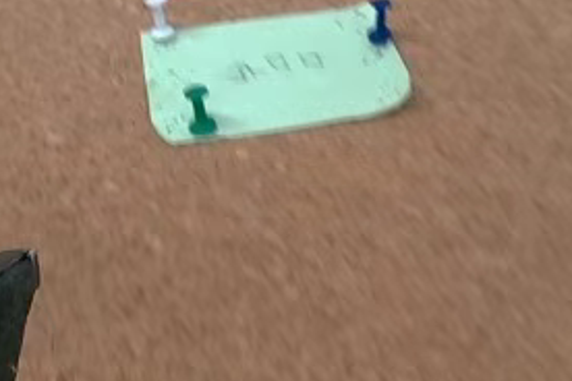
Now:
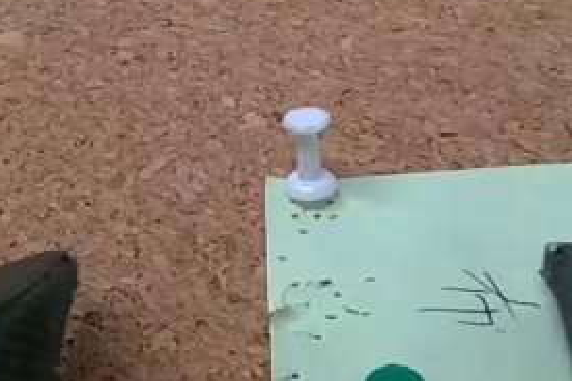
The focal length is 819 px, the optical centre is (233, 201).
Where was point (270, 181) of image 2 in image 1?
[142, 33]
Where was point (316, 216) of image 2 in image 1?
[165, 46]
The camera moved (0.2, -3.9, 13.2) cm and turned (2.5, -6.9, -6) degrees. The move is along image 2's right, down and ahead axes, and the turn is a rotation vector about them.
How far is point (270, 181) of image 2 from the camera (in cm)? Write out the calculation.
Same point in image 1: (142, 33)
Lens distortion: small
Without the rotation = (142, 33) rotated by (-2.5, 6.9, 6) degrees = (257, 67)
Parallax in y = 67 − 181 = -114 px
Pixels from centre = 67 − 201 = -134 px
Depth = (focal length × move down − pixels from centre × move ahead) / parallax = (819 × (-3.9) − (-134) × 13.2) / (-114) = (-3194.1 − (-1768.8)) / (-114) = -1425.3 / (-114) = 12.5 cm
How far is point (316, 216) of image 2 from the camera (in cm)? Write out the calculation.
Same point in image 1: (165, 46)
Lens distortion: small
Without the rotation = (165, 46) rotated by (-2.5, 6.9, 6) degrees = (278, 82)
Parallax in y = 82 − 216 = -134 px
Pixels from centre = 82 − 201 = -119 px
Depth = (focal length × move down − pixels from centre × move ahead) / parallax = (819 × (-3.9) − (-119) × 13.2) / (-134) = (-3194.1 − (-1570.8)) / (-134) = -1623.3 / (-134) = 12.1 cm
